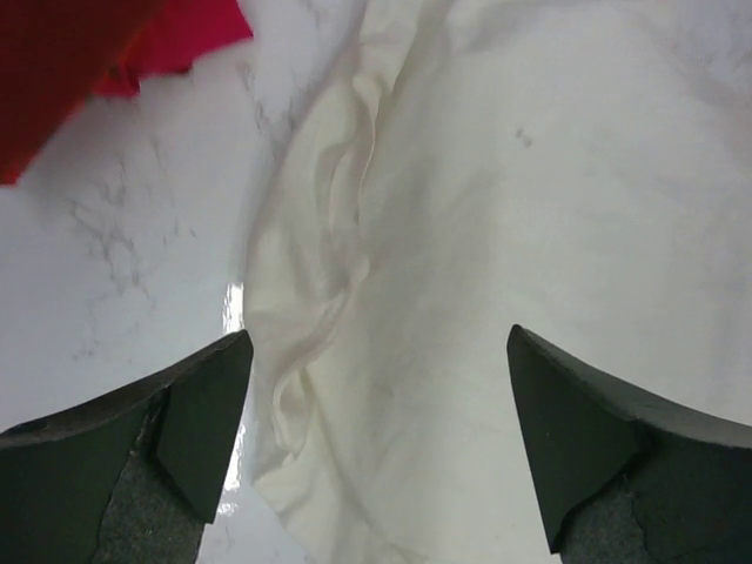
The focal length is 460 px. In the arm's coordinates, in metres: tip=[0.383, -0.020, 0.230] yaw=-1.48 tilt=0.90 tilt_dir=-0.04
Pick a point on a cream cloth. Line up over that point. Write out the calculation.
Cream cloth: at (534, 165)
Going straight down, the gripper lands at: (335, 311)
Error right in the picture ≈ 0.167 m
Error up in the picture ≈ 0.121 m
Picture right, in the arm's axes = (cos(yaw), sin(yaw)) = (cos(-1.48), sin(-1.48)) = (0.091, -0.996)
Picture up, in the arm's axes = (-sin(yaw), cos(yaw)) = (0.996, 0.091)
Move = error right * picture right + error up * picture up = 0.167 * (0.091, -0.996) + 0.121 * (0.996, 0.091) = (0.136, -0.155) m
Target = tip + move = (0.383, -0.020) + (0.136, -0.155) = (0.519, -0.175) m
Distance to move = sqrt(0.136^2 + (-0.155)^2) = 0.206 m
Lined up already (within 0.02 m)? 0.206 >= 0.02, so no
